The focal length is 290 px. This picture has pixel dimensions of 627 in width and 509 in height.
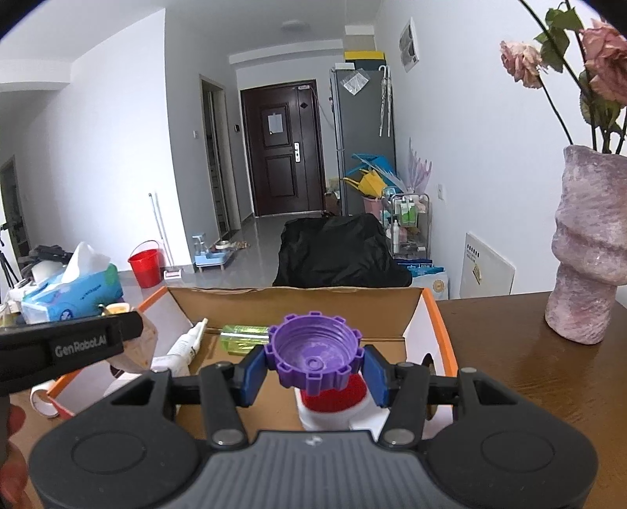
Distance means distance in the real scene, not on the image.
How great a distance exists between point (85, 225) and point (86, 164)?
677 mm

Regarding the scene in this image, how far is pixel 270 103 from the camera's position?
379.5 cm

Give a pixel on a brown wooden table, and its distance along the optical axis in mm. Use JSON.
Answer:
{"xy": [521, 376], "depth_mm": 242}

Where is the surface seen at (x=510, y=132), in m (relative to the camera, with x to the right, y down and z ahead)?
(0.650, -0.502, 0.713)

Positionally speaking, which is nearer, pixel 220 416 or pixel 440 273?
pixel 220 416

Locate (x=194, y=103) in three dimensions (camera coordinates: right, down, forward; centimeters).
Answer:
(-128.1, -189.8, 246.4)

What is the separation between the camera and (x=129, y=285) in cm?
254.1

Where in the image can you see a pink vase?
(588, 250)

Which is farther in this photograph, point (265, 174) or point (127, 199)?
point (265, 174)

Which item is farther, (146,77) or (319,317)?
(146,77)

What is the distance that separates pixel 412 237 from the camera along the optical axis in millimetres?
1776

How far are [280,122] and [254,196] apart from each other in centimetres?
125.4

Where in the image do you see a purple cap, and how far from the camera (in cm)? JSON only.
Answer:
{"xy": [313, 352], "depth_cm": 14.7}

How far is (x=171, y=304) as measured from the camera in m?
0.353

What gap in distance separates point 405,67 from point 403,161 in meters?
0.826

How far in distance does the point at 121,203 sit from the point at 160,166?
58.8 centimetres

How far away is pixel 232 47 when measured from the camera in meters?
2.982

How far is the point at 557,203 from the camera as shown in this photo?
0.557 metres

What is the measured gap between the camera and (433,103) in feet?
4.434

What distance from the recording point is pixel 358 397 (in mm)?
185
